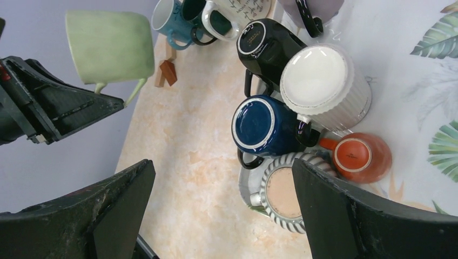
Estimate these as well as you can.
Which would a lidar pulse from the camera bounce back from later: the blue mug at [169, 24] or the light green mug at [108, 35]? the blue mug
If the two objects were actually the same size, which would look bigger in the image, the blue mug at [169, 24] or the light green mug at [108, 35]? the light green mug
For someone behind the camera facing the same way, is the light green mug at [108, 35] on their right-hand side? no
From which side should air be blown at the light green mug at [108, 35] to move it away from the photo's middle, right or left? right
